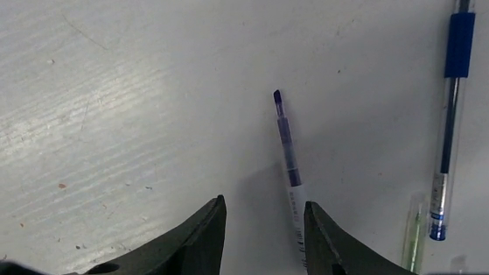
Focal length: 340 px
Operator: Which direction, right or left, in the camera's frame, would you tell someone to slide the blue-grip pen at (450,112) so it sits level with the gripper side to side?
Robot: left
Operator: Someone named the side of the blue-grip pen at (450,112) that the thin pen at (287,143) is on and got it right. Which side did they name, right or left?
Robot: left
